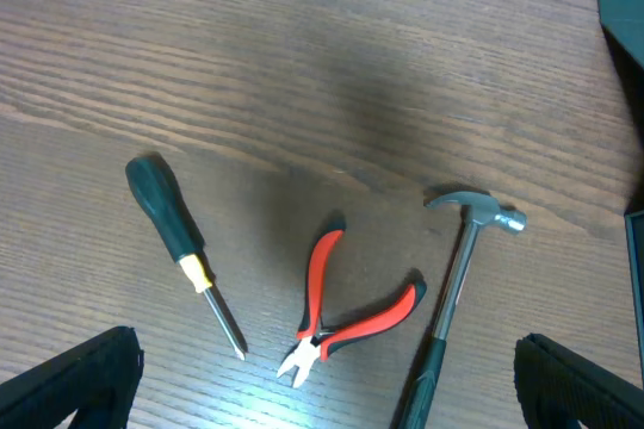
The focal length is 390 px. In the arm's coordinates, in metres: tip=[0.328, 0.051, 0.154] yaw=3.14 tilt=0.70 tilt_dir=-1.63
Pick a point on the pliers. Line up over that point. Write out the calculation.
Pliers: at (319, 344)
Going straight down, the gripper lands at: (315, 326)
Error right in the picture: about 0.003 m
Error up in the picture: about -0.011 m
Picture right, in the arm's axes = (cos(yaw), sin(yaw)) = (cos(3.14), sin(3.14)) = (-1.000, 0.002)
Picture up, in the arm's axes = (-sin(yaw), cos(yaw)) = (-0.002, -1.000)
Move = error right * picture right + error up * picture up = 0.003 * (-1.000, 0.002) + (-0.011) * (-0.002, -1.000) = (-0.003, 0.011) m
Target = tip + move = (0.328, 0.051) + (-0.003, 0.011) = (0.325, 0.062) m
Length of the move = sqrt((-0.003)^2 + 0.011^2) = 0.011 m
Already lined up (within 0.02 m)? 0.011 < 0.02, so yes
